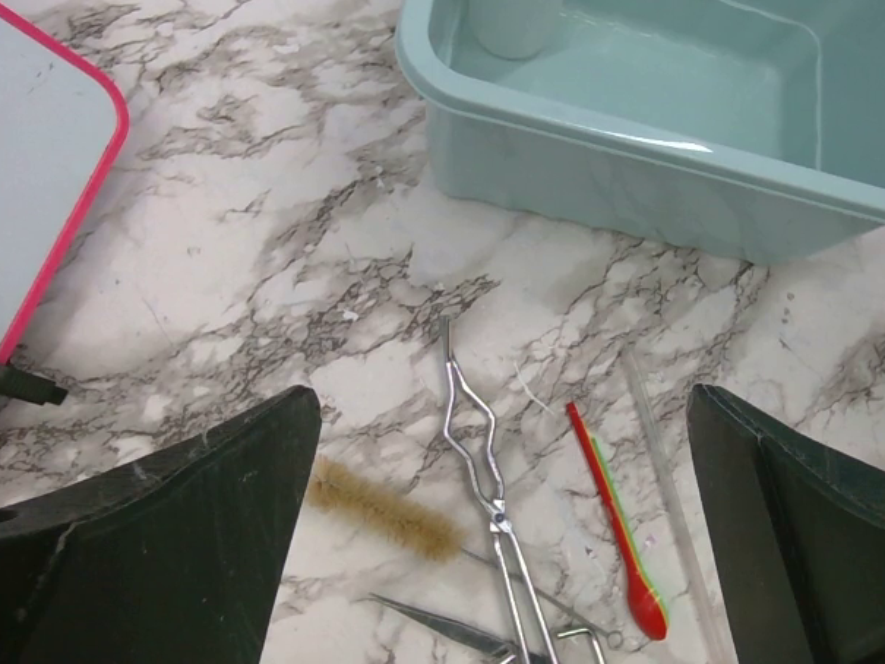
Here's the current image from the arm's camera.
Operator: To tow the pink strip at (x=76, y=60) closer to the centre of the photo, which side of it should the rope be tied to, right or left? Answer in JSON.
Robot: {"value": "right"}
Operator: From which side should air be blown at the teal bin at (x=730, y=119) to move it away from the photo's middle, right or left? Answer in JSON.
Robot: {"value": "left"}
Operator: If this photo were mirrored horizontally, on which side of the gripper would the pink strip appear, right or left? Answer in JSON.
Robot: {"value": "right"}
